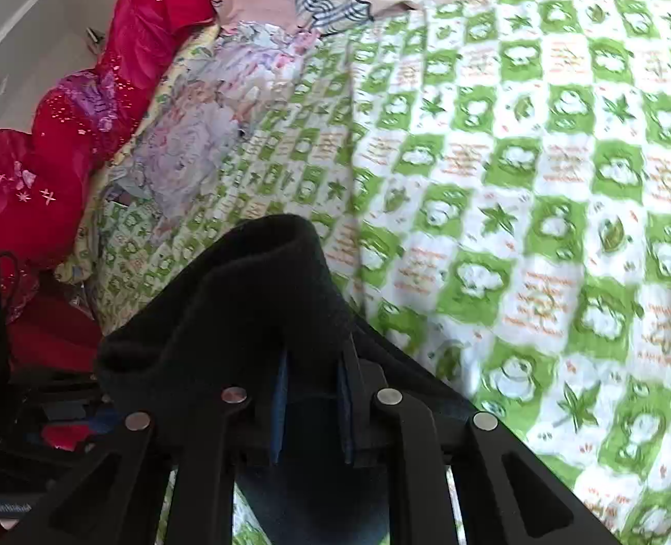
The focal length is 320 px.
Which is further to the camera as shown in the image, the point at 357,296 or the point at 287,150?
the point at 287,150

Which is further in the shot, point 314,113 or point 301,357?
point 314,113

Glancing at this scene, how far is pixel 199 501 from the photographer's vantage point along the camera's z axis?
0.04 metres

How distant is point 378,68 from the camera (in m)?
0.30

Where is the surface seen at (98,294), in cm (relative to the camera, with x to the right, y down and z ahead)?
(-52.7, 5.8, 56.5)

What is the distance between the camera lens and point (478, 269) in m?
0.17

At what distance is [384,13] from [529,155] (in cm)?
32.0

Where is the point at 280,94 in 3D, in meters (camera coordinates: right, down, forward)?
(-0.084, -0.282, 0.442)

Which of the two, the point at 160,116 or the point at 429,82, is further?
the point at 160,116

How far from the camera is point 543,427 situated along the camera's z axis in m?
0.11

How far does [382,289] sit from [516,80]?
0.20m

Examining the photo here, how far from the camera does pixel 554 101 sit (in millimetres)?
166

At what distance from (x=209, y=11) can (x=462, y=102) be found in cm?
54.8

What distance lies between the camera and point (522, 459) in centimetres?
5.6

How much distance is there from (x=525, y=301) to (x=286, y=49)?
538mm

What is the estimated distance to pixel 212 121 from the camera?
1.490 ft

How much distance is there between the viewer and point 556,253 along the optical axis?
14.9 cm
